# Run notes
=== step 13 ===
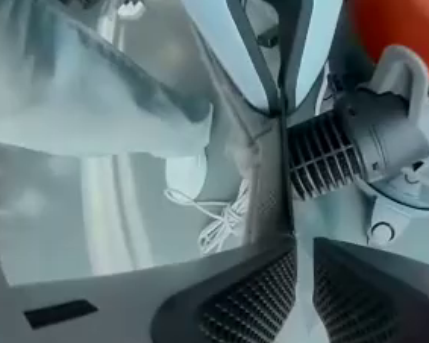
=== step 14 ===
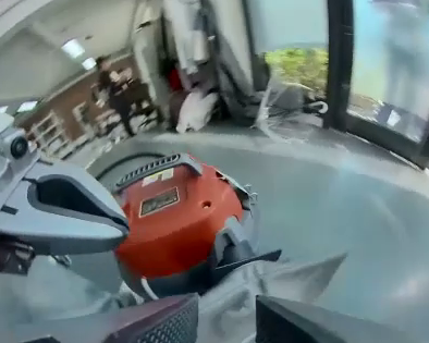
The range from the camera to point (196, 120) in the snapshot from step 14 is 1.984 metres.
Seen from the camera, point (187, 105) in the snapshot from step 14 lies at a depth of 1.949 metres.
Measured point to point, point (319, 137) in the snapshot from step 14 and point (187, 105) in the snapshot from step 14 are 1.454 metres apart.
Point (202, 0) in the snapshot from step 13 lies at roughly 0.113 metres from the camera.
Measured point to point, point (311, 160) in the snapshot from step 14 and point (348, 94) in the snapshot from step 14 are 0.735 metres apart.
